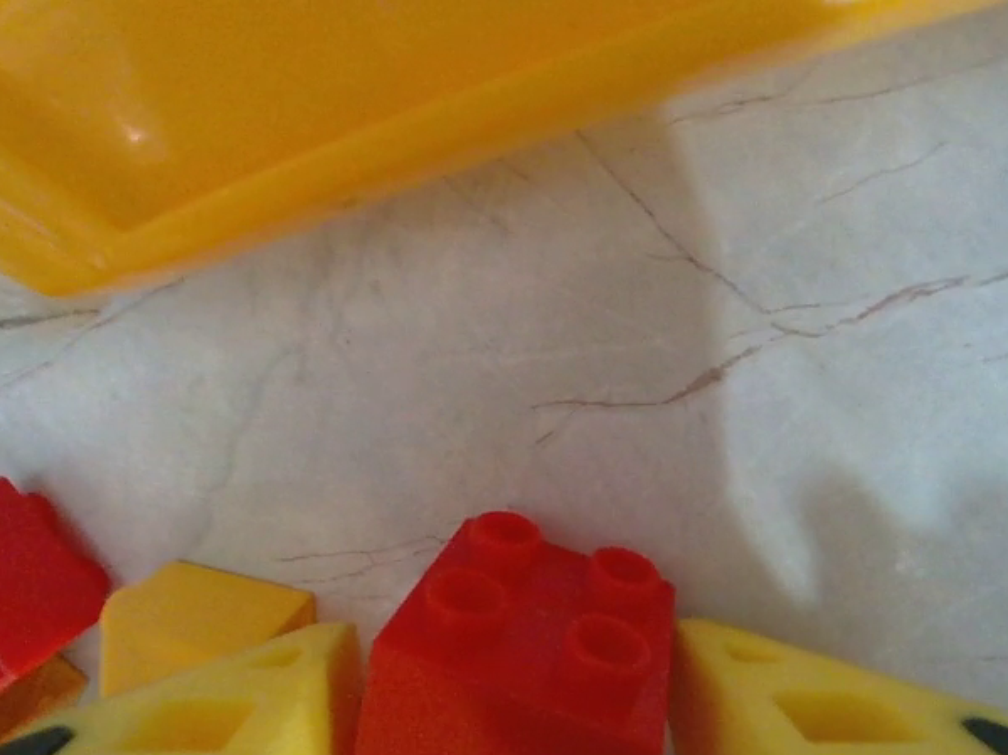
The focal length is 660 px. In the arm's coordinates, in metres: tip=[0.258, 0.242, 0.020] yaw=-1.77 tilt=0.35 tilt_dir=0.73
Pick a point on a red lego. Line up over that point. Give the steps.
Red lego: pixel (525, 656)
Spot straight below the gripper: (510, 655)
Error right in the image ≈ 0.007 m
Error up in the image ≈ 0.013 m
Image right, in the arm's axes = (cos(yaw), sin(yaw)) = (cos(-1.77), sin(-1.77)) = (-0.198, -0.980)
Image up, in the arm's axes = (-sin(yaw), cos(yaw)) = (0.980, -0.198)
Move = error right × image right + error up × image up = 0.007 × (-0.198, -0.980) + 0.013 × (0.980, -0.198) = (0.011, -0.009) m
Goal = tip + move = (0.258, 0.242) + (0.011, -0.009) = (0.269, 0.233) m
Length of the move = √(0.011² + (-0.009)²) = 0.014 m
Lined up before moving (within 0.02 m)? 0.014 < 0.02, so yes
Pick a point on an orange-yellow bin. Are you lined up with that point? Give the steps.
Orange-yellow bin: pixel (389, 120)
Spot straight below the gripper: (510, 655)
Error right in the image ≈ 0.000 m
Error up in the image ≈ 0.065 m
Image right, in the arm's axes = (cos(yaw), sin(yaw)) = (cos(-1.77), sin(-1.77)) = (-0.198, -0.980)
Image up, in the arm's axes = (-sin(yaw), cos(yaw)) = (0.980, -0.198)
Move = error right × image right + error up × image up = 0.000 × (-0.198, -0.980) + 0.065 × (0.980, -0.198) = (0.064, -0.013) m
Goal = tip + move = (0.258, 0.242) + (0.064, -0.013) = (0.322, 0.229) m
Length of the move = √(0.064² + (-0.013)²) = 0.065 m
Lined up (within 0.02 m)? 0.065 ≥ 0.02, so no
